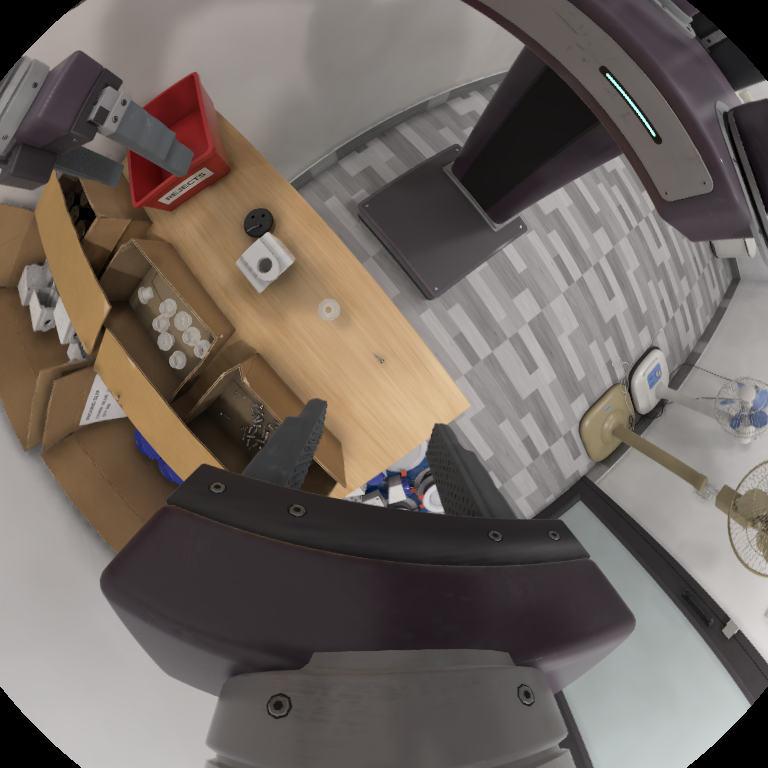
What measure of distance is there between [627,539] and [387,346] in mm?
1377

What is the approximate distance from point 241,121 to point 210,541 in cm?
85.1

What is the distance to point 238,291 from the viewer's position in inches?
14.95

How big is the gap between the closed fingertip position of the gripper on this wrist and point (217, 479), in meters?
0.13

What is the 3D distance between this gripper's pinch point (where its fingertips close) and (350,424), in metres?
0.26

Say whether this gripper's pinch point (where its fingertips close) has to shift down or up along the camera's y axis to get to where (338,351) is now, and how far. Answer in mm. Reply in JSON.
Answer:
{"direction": "up", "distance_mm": 74}

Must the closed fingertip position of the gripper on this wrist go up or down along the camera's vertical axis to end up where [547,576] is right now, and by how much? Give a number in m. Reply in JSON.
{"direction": "down", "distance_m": 0.016}

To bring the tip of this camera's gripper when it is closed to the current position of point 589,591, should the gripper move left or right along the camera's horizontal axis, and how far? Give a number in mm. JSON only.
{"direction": "right", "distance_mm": 52}

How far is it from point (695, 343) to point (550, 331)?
1390 mm

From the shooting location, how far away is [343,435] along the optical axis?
17.21 inches

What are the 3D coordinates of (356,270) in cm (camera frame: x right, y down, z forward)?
(-3.8, -15.5, 38.1)

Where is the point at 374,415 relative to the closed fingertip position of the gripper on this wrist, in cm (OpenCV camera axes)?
(-1.0, 1.8, 24.8)

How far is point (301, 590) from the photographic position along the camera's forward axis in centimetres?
4.0

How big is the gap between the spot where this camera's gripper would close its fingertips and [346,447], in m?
0.27

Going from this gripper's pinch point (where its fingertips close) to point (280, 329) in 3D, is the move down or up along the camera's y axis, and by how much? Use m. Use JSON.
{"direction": "up", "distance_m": 0.106}

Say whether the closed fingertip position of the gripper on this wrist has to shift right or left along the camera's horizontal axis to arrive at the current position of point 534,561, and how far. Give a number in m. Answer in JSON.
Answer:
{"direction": "right", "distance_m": 0.041}

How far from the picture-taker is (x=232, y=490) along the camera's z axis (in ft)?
0.20

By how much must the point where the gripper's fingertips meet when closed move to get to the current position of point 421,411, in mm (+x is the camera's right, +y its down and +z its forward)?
(59, 12, 249)

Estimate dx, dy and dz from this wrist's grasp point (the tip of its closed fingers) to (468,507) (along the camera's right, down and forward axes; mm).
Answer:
(37, 20, -78)

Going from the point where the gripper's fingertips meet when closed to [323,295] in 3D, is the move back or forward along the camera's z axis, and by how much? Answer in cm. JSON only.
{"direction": "forward", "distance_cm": 20.4}
